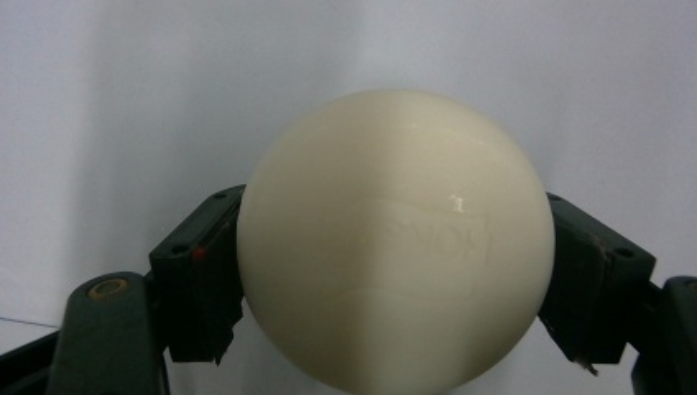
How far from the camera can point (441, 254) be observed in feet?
0.211

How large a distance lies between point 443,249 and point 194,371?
91mm

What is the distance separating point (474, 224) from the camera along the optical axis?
64 millimetres

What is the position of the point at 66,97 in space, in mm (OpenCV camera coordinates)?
(-84, -30, 105)

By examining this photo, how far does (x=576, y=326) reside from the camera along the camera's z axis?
0.072 metres

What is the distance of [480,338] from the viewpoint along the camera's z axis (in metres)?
0.067

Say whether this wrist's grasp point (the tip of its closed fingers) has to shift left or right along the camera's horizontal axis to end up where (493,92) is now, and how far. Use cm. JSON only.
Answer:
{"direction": "right", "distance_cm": 3.3}

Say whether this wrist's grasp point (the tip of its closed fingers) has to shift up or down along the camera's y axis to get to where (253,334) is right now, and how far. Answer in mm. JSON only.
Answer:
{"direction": "down", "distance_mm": 36}

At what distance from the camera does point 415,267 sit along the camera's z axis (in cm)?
6.4

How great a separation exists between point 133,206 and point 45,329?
0.050 meters

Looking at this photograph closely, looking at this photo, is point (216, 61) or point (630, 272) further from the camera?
point (216, 61)

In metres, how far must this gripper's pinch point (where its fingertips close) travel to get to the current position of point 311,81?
0.047

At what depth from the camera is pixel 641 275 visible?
6.5 centimetres

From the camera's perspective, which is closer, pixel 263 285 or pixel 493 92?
pixel 263 285

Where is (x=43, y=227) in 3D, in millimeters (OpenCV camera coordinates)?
(-94, 9, 109)

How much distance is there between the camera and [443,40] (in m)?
0.102

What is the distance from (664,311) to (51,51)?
0.526 ft

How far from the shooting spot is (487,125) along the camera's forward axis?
69 millimetres

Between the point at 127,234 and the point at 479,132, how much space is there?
10.4 cm

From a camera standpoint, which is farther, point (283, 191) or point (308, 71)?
point (308, 71)

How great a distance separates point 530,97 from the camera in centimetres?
10.3

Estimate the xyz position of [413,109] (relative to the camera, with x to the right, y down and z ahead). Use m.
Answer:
(0.012, -0.016, 0.067)

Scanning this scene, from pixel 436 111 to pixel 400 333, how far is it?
4.2 centimetres

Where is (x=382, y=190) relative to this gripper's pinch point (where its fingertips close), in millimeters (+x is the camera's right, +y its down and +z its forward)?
(-4, -9, -50)

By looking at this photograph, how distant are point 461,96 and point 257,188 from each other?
67 millimetres
